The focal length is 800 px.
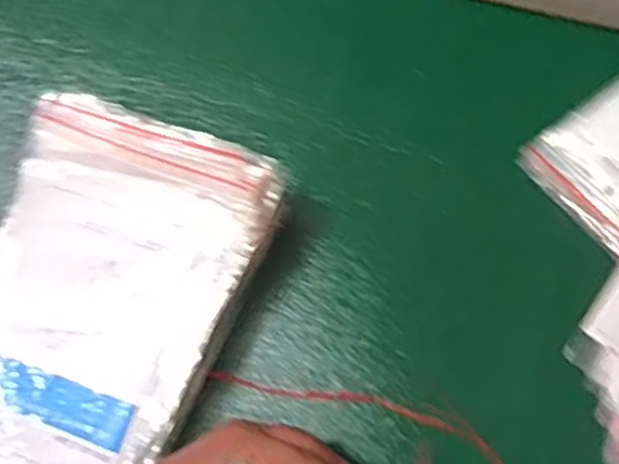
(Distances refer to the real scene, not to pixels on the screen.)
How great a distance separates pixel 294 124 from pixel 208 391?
230 mm

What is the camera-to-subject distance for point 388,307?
63.6cm

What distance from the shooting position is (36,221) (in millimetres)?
598

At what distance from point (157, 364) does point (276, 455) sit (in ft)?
0.389

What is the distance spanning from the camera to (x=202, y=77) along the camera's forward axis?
0.690 metres

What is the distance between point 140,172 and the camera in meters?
0.584

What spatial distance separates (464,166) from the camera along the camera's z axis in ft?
2.201

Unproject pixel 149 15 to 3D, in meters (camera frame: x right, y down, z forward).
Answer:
(-0.141, -0.190, 0.701)

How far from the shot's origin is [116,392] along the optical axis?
56.7cm

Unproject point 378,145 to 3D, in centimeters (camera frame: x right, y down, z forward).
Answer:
(5.7, -7.1, 66.4)

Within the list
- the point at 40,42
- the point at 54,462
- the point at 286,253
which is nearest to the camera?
the point at 54,462

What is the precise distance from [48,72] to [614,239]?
485 mm

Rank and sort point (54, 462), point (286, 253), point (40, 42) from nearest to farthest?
point (54, 462) < point (286, 253) < point (40, 42)

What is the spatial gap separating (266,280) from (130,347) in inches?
4.66

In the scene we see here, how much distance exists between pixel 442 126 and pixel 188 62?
0.226 meters

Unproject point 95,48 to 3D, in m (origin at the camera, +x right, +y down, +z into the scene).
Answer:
(-0.186, -0.160, 0.693)

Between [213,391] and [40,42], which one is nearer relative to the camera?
[213,391]

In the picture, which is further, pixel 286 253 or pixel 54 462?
pixel 286 253

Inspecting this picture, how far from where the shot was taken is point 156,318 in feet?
1.886

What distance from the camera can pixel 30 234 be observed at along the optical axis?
59.8 cm

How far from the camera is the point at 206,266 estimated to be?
1.899 ft

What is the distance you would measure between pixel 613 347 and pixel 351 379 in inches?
7.72
